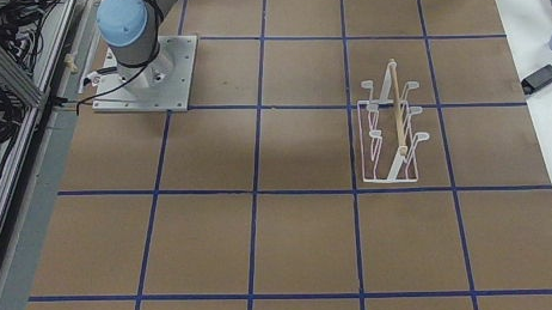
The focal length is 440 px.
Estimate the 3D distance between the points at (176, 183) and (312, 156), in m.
0.341
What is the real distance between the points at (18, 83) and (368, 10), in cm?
149.4
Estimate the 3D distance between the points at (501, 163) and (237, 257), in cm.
67.6
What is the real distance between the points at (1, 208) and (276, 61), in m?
1.313
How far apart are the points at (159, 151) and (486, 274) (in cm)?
82.2
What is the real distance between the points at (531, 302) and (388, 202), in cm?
35.6
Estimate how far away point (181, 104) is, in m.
1.177
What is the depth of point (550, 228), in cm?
100.9
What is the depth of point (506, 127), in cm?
114.2
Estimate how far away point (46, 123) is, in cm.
204.3
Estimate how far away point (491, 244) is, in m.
0.995
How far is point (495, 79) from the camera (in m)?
1.219
